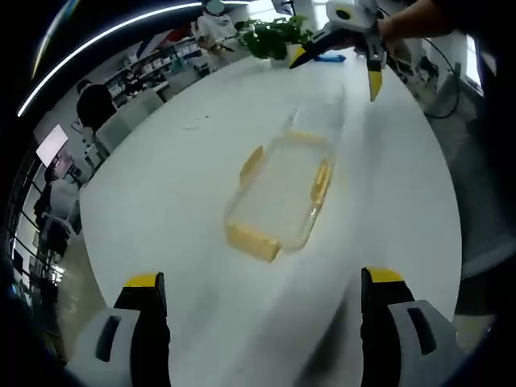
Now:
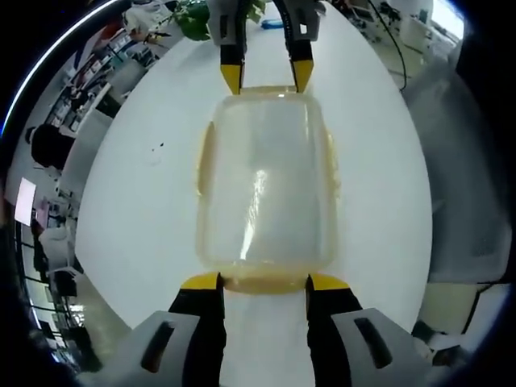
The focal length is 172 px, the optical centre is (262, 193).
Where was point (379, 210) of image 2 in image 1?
[403, 181]
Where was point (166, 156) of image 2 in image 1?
[207, 127]
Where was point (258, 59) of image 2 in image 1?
[305, 76]
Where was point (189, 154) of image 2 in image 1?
[230, 122]
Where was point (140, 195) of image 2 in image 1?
[171, 148]
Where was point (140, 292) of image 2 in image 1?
[124, 229]
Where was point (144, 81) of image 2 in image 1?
[202, 81]
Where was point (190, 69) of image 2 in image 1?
[246, 77]
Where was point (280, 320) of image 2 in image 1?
[276, 285]
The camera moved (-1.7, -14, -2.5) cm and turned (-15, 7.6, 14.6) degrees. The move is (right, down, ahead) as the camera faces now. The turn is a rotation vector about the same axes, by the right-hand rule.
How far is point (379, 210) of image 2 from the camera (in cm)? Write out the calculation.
Same point in image 1: (403, 181)
Lens distortion: too large to triangulate
Estimated depth ≈ 21.6 cm
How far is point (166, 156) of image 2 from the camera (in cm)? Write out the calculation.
Same point in image 1: (207, 127)
Lens distortion: too large to triangulate
Estimated depth ≈ 34.4 cm
